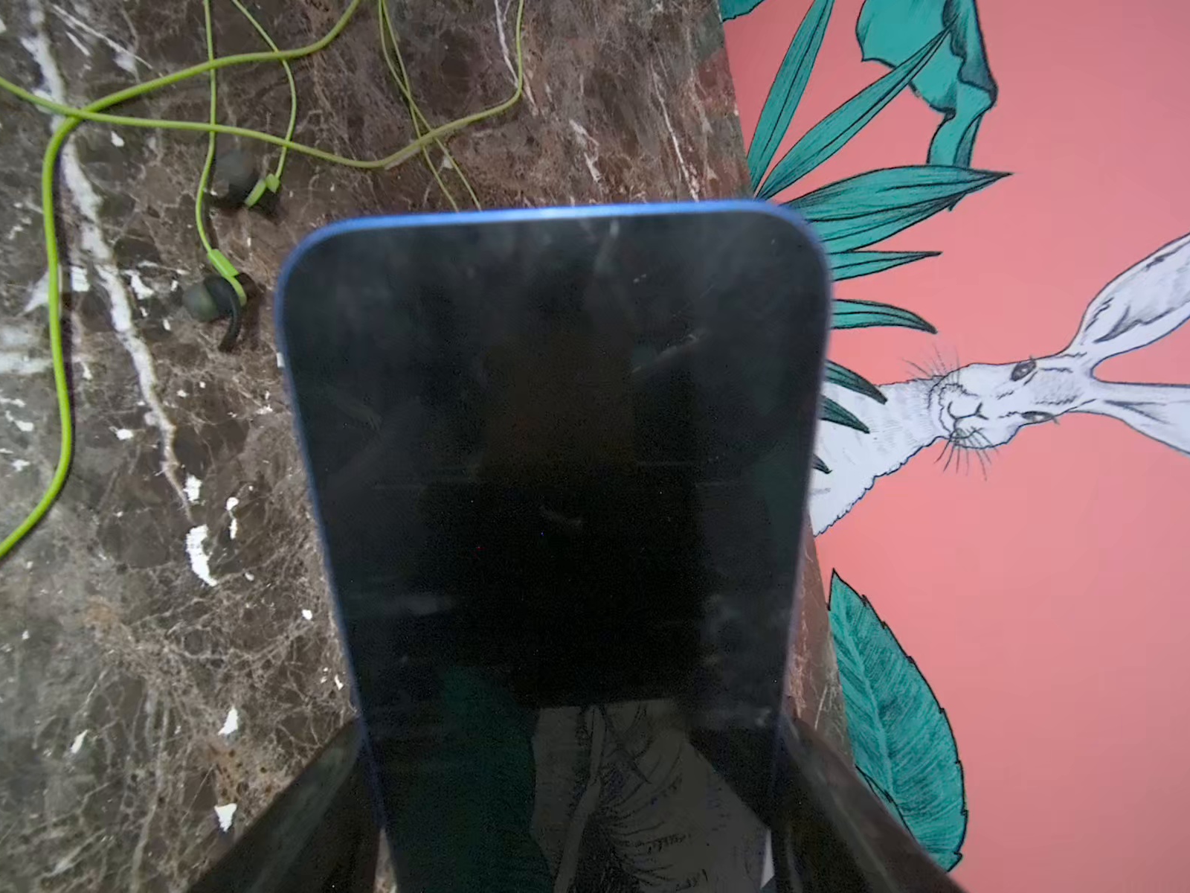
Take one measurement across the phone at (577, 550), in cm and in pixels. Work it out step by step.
Real size ≈ 6.9 cm
Opposite edges: (327, 558), (799, 543)
Size in the image = √((799 - 327)² + (558 - 543)²) = 472 px
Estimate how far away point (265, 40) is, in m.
0.236
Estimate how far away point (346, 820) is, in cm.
7.9
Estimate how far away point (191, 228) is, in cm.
20.3
